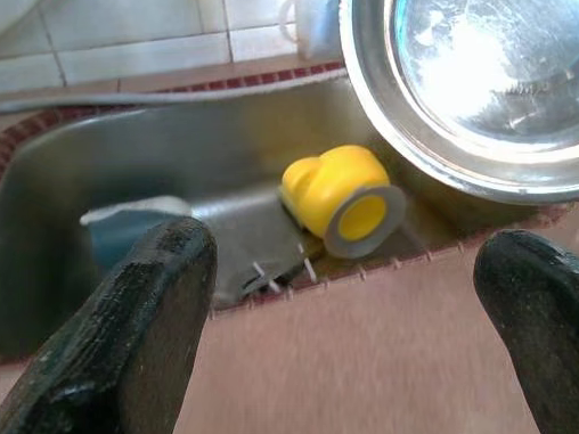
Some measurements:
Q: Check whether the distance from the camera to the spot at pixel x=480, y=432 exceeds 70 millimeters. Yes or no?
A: Yes
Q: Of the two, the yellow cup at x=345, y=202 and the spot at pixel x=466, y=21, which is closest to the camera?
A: spot at pixel x=466, y=21
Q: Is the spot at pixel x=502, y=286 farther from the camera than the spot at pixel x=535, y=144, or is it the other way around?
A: spot at pixel x=535, y=144
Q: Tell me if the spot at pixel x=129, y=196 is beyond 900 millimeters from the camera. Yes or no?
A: No
